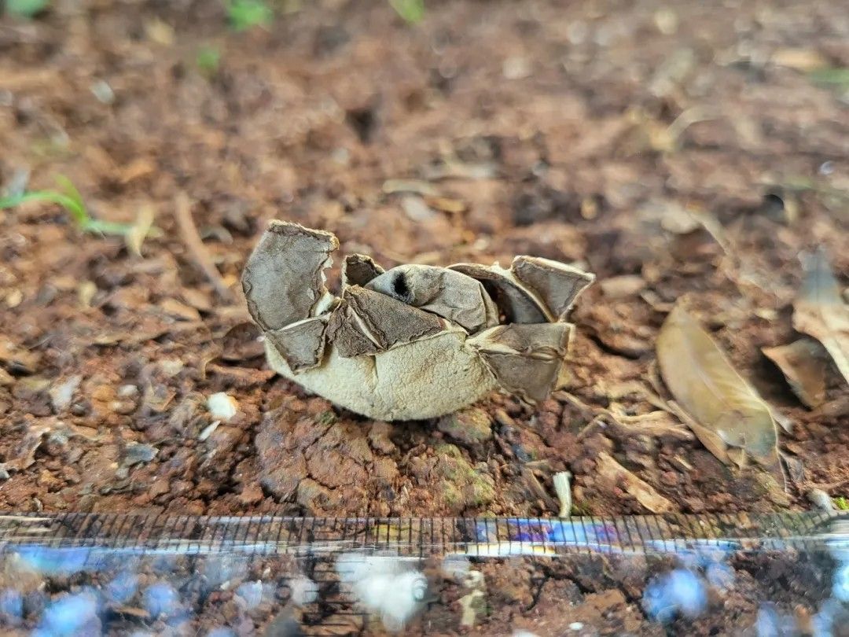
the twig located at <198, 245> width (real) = 2 millimeters.
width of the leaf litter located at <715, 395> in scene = 6 millimeters.
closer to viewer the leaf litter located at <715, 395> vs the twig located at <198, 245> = The leaf litter.
